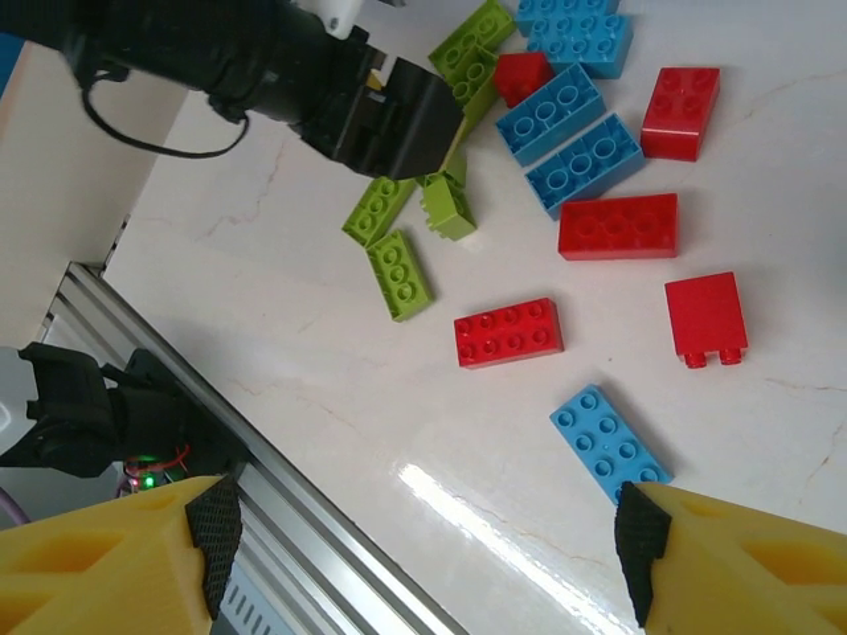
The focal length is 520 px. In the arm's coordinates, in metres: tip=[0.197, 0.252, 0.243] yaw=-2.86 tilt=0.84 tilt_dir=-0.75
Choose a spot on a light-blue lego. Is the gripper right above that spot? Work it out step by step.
Light-blue lego: pixel (589, 422)
Where the gripper would land: (622, 461)
Gap right in the image ~ -0.016 m
Gap up in the image ~ 0.020 m
Image right, in the arm's axes = (cos(yaw), sin(yaw)) = (cos(-2.86), sin(-2.86)) = (-0.961, -0.278)
Image up, in the arm's axes = (-sin(yaw), cos(yaw)) = (0.278, -0.961)
Move = gap right * image right + gap up * image up = -0.016 * (-0.961, -0.278) + 0.020 * (0.278, -0.961) = (0.021, -0.015) m
Target = tip + move = (0.197, 0.252) + (0.021, -0.015) = (0.218, 0.237) m
Distance to move = sqrt(0.021**2 + (-0.015)**2) = 0.026 m
Lined up (within 0.02 m)? 0.026 >= 0.02, so no
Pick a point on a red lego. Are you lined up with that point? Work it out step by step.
Red lego: pixel (680, 106)
Where the gripper would land: (622, 461)
Gap right in the image ~ 0.047 m
Gap up in the image ~ 0.196 m
Image right, in the arm's axes = (cos(yaw), sin(yaw)) = (cos(-2.86), sin(-2.86)) = (-0.961, -0.278)
Image up, in the arm's axes = (-sin(yaw), cos(yaw)) = (0.278, -0.961)
Move = gap right * image right + gap up * image up = 0.047 * (-0.961, -0.278) + 0.196 * (0.278, -0.961) = (0.009, -0.201) m
Target = tip + move = (0.197, 0.252) + (0.009, -0.201) = (0.206, 0.051) m
Distance to move = sqrt(0.009**2 + (-0.201)**2) = 0.201 m
Lined up (within 0.02 m)? 0.201 >= 0.02, so no
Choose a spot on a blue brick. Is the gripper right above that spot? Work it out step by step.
Blue brick: pixel (601, 158)
Where the gripper would land: (622, 461)
Gap right in the image ~ 0.002 m
Gap up in the image ~ 0.174 m
Image right, in the arm's axes = (cos(yaw), sin(yaw)) = (cos(-2.86), sin(-2.86)) = (-0.961, -0.278)
Image up, in the arm's axes = (-sin(yaw), cos(yaw)) = (0.278, -0.961)
Move = gap right * image right + gap up * image up = 0.002 * (-0.961, -0.278) + 0.174 * (0.278, -0.961) = (0.046, -0.168) m
Target = tip + move = (0.197, 0.252) + (0.046, -0.168) = (0.243, 0.084) m
Distance to move = sqrt(0.046**2 + (-0.168)**2) = 0.174 m
Lined up (within 0.02 m)? 0.174 >= 0.02, so no
